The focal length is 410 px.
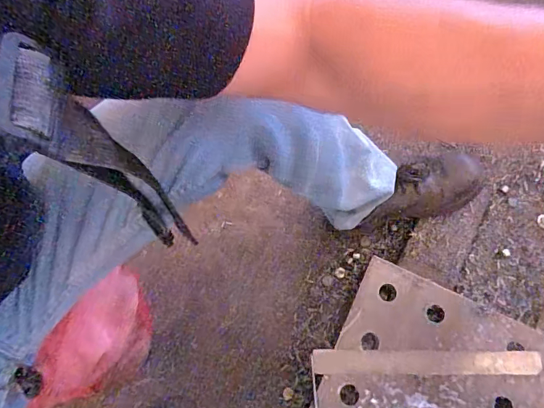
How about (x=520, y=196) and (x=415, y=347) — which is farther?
(x=520, y=196)

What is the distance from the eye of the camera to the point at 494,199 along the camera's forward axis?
0.73 meters

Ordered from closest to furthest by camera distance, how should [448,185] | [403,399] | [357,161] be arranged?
[357,161]
[403,399]
[448,185]

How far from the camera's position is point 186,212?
78.0 cm

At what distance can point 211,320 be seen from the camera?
2.386 ft

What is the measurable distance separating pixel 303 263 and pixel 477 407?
1.096 feet

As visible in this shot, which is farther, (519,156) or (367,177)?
(519,156)

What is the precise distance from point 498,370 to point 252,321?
0.38 meters

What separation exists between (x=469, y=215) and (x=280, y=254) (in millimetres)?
344

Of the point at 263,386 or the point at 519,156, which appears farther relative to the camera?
the point at 519,156

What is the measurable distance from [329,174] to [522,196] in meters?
0.48

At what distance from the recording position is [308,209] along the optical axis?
0.77m

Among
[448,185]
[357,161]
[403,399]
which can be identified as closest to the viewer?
[357,161]

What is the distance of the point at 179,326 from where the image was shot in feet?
2.38

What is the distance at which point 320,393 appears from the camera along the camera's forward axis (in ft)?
1.92

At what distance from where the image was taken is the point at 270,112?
1.119 ft

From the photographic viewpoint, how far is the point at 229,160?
0.37m

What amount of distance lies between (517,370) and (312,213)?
39.6 centimetres

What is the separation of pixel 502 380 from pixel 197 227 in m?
0.54

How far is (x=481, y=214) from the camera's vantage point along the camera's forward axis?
0.72 metres

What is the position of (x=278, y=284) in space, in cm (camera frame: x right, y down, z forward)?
(1.4, 13.9, 73.4)

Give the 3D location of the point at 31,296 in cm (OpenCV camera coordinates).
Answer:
(-23.6, 9.0, 44.4)

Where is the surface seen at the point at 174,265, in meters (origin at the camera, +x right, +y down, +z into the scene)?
(-0.167, 0.105, 0.753)
